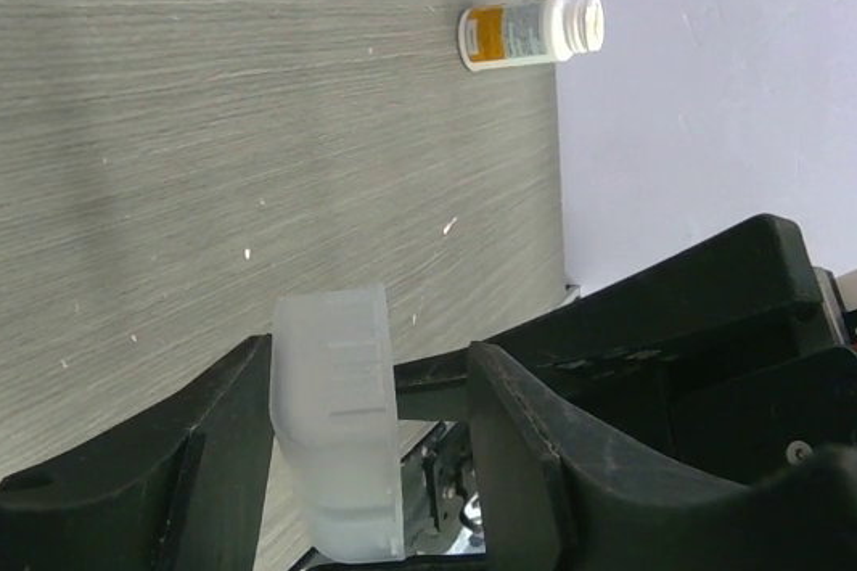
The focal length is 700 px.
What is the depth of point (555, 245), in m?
0.797
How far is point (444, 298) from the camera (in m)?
0.566
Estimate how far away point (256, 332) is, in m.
0.376
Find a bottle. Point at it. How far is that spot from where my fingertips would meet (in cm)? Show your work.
Where the fingertips would meet: at (367, 349), depth ≈ 14.9 cm
Bottle: at (529, 31), depth ≈ 53.3 cm
Ahead = object depth - fingertip depth = 53.3 - 14.9 = 38.4 cm
Right of the fingertips ≈ 11.6 cm
Down from the fingertips ≈ -19.7 cm
Total distance = sqrt(ahead^2 + right^2 + down^2) = sqrt(38.4^2 + 11.6^2 + (-19.7)^2) = 44.7 cm
